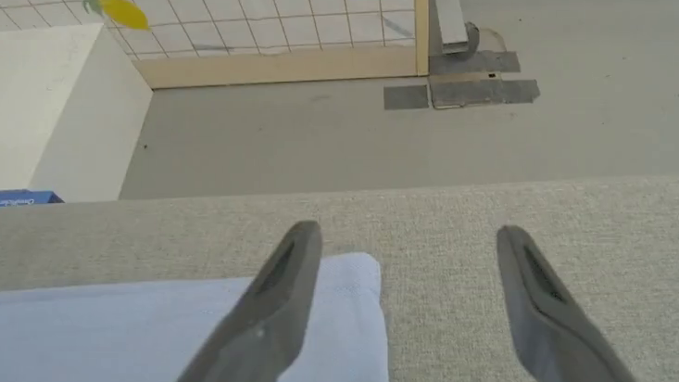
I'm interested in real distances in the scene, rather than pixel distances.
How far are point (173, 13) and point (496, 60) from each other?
0.530 metres

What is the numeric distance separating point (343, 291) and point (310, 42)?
59.2cm

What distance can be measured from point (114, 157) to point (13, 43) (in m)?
0.228

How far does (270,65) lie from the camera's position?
78.2cm

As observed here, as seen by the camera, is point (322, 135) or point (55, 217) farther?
point (322, 135)

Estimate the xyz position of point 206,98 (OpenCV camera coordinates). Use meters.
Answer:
(-0.230, -0.161, 0.830)

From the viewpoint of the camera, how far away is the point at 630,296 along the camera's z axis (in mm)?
194

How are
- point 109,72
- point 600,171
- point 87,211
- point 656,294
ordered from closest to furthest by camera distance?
point 656,294 → point 87,211 → point 600,171 → point 109,72

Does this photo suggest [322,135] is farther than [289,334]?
Yes

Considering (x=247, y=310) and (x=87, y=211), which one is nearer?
(x=247, y=310)

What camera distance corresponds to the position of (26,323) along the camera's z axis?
229 mm

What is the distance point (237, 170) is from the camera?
736 mm

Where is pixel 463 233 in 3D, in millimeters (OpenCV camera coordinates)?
(64, 22, 228)

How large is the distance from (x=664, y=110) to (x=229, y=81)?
0.731 metres

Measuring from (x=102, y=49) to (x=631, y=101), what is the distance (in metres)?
0.835

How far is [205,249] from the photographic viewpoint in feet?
0.803

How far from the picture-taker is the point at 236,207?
258mm

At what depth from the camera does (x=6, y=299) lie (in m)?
0.240

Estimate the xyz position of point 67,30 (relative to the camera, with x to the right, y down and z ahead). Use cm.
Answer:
(-40.8, -24.2, 72.8)

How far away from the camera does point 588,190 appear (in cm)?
23.9

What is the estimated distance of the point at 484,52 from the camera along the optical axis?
79.6cm

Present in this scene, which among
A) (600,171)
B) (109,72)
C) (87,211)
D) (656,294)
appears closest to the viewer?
(656,294)

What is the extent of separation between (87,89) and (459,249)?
64.6 cm
